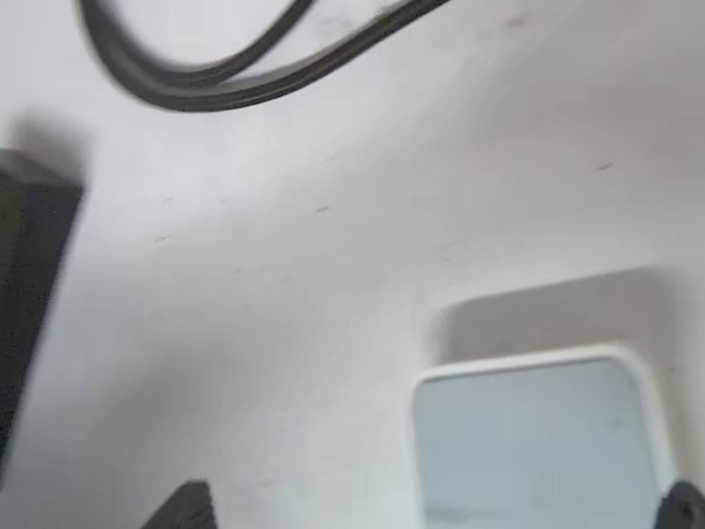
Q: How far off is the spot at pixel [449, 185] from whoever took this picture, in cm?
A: The camera is 19.9 cm from the spot at pixel [449, 185].
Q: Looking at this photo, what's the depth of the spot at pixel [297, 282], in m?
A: It's roughly 0.235 m from the lens.
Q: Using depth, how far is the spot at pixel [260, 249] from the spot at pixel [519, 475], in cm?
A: About 12.6 cm.
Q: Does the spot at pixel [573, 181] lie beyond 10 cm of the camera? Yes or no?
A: yes
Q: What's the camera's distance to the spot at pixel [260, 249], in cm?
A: It's 24.6 cm away.
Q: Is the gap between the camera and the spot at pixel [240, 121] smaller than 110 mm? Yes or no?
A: no
